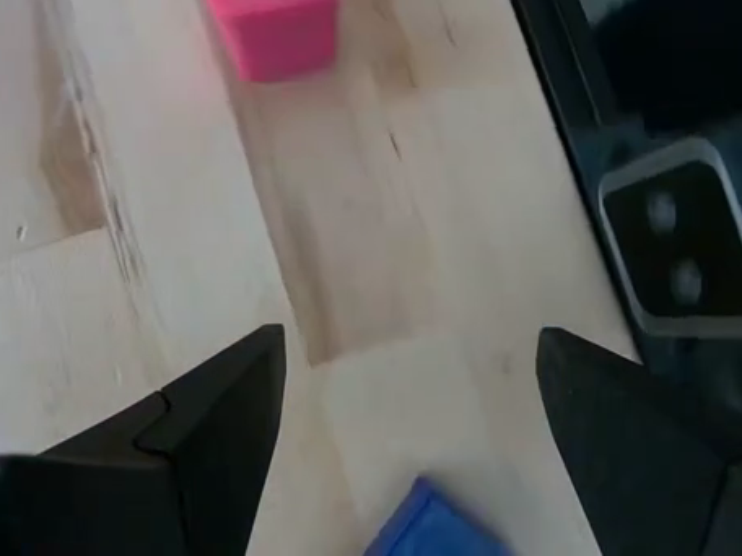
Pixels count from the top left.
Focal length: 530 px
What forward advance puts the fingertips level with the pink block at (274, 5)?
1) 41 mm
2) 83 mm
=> 1)
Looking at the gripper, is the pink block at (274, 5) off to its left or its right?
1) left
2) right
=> 1)
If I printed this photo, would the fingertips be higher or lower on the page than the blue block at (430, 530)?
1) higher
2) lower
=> 1)
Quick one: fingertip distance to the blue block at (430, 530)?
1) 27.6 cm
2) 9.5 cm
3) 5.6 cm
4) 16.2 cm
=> 3)
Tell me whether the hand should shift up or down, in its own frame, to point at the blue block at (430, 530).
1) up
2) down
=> 2)
